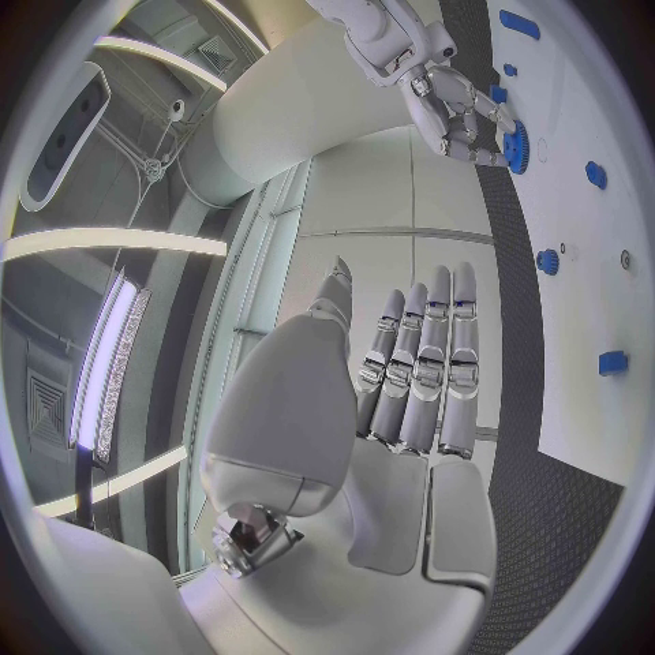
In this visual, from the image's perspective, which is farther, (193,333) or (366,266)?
(193,333)

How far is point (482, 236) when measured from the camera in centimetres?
74.4

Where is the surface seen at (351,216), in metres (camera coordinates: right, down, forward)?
(0.136, -0.590, 1.126)

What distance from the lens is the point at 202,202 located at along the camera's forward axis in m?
1.592

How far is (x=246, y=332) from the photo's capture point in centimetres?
174.9

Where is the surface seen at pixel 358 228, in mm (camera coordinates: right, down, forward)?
(172, -500, 1083)

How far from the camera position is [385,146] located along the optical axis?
111.5 cm

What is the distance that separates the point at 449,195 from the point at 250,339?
1.838m

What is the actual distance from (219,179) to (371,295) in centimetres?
159.0

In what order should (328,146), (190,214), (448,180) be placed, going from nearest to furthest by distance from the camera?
(448,180) < (328,146) < (190,214)

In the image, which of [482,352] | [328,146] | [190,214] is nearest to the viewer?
[482,352]

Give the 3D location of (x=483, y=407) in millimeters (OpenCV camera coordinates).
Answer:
(691, 280, 645)

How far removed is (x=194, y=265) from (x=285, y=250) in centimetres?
106.6

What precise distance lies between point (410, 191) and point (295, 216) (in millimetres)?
1166

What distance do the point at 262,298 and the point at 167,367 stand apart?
3.947 ft

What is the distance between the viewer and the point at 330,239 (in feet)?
3.818

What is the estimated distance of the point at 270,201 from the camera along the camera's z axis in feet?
6.206

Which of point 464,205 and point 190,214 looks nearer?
point 464,205

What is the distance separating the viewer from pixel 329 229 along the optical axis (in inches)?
46.68

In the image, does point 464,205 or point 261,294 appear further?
point 261,294

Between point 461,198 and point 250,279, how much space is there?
1.928m

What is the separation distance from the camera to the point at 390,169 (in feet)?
3.463

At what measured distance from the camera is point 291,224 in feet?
5.739
